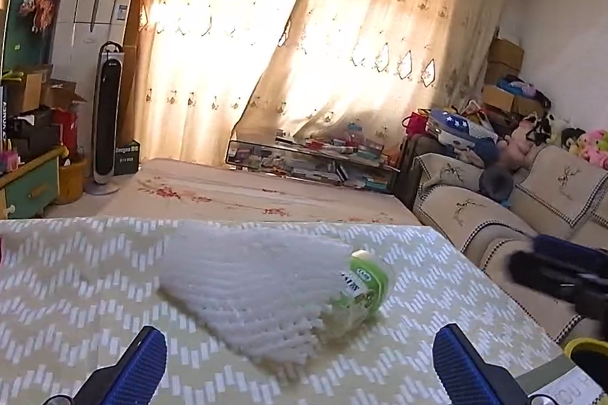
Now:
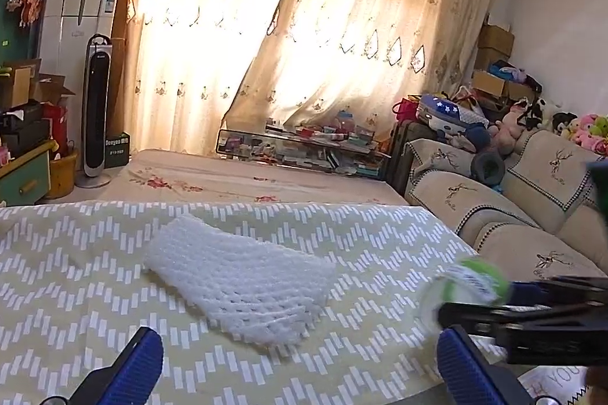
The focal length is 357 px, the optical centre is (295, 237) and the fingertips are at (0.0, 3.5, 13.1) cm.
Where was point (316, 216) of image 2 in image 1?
[326, 236]
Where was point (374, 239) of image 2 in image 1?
[383, 259]
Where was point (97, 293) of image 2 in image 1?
[109, 310]
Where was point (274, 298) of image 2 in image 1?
[283, 317]
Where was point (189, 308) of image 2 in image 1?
[200, 327]
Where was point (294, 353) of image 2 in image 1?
[302, 374]
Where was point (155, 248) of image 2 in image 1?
[166, 265]
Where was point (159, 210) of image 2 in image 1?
[171, 227]
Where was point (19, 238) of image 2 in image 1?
[31, 252]
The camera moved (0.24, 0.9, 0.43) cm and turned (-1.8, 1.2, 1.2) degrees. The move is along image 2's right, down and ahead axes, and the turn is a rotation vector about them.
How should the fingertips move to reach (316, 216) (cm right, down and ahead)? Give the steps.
Same point in image 1: (326, 236)
Lens distortion: small
Corrected for the turn = (326, 236) rotated by (1.8, -1.2, -1.2) degrees = (318, 224)
Disparity in y = 224 - 216 = 8 px, too small to triangulate
Depth ~ 37.5 cm
Right of the camera = (x - centre x) * depth / focal length = (316 - 295) * 37.5 / 357 = 2.2 cm
Down from the camera = (y - centre y) * depth / focal length = (216 - 237) * 37.5 / 357 = -2.2 cm
Offset = (right, down, depth) - fingertips = (2.2, -2.2, 37.5) - (0.0, 3.5, 13.1) = (2.2, -5.7, 24.4) cm
Would closing now pinch that exact spot? no
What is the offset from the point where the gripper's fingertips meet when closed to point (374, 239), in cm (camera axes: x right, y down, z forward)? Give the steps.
Same point in image 1: (383, 259)
Lens distortion: small
Corrected for the turn = (383, 259) rotated by (1.8, -1.2, -1.2) degrees = (375, 246)
Disparity in y = 246 - 239 = 7 px, too small to triangulate
Depth ~ 38.3 cm
Right of the camera ~ 8.7 cm
Down from the camera ~ 0.2 cm
Offset = (right, down, depth) - fingertips = (8.7, 0.2, 38.3) - (0.0, 3.5, 13.1) = (8.7, -3.3, 25.2) cm
Would closing now pinch that exact spot? no
